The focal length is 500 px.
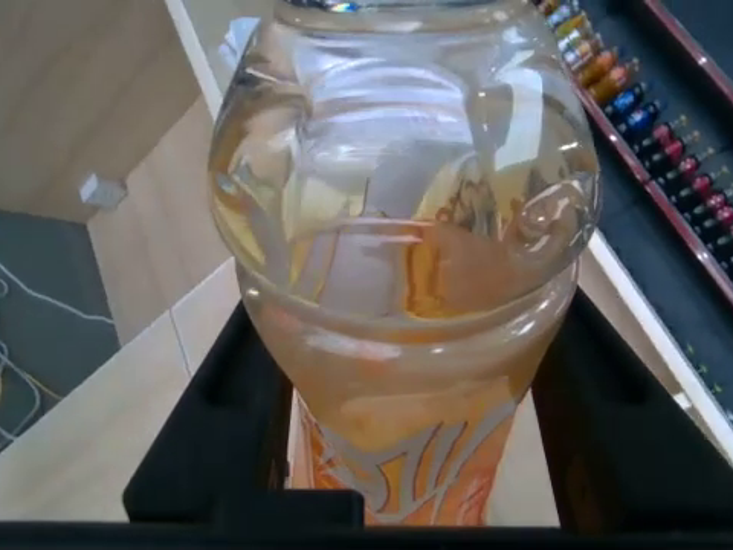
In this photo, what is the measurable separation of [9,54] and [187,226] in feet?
1.661

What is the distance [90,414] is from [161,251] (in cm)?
87.7

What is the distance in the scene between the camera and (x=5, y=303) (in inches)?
46.88

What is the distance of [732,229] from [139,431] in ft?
6.241

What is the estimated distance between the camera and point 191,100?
4.057 ft

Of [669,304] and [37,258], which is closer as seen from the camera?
[37,258]

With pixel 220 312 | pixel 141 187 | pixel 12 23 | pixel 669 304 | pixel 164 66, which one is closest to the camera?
pixel 220 312

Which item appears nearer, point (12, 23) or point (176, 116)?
point (12, 23)

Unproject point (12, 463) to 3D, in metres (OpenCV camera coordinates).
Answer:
(-0.479, 0.256, 0.680)

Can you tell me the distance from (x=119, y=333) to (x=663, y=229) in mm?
1888

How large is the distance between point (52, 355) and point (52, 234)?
0.370 metres

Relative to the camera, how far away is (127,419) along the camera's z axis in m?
0.516

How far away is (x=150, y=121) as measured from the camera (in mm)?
1247

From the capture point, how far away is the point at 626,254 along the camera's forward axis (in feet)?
6.435

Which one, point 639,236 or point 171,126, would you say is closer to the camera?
point 171,126

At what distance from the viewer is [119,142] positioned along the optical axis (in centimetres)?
126.3

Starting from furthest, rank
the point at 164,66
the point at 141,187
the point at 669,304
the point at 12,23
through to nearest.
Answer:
the point at 669,304 > the point at 141,187 > the point at 164,66 > the point at 12,23

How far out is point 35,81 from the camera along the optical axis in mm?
1052

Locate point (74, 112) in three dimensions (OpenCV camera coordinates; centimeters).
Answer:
(-66.5, -37.0, 114.1)

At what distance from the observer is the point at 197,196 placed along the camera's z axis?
1.288 meters

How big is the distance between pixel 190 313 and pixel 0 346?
3.115ft

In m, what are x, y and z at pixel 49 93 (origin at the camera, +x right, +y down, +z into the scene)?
(-0.686, -0.392, 1.085)

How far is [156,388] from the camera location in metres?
0.487
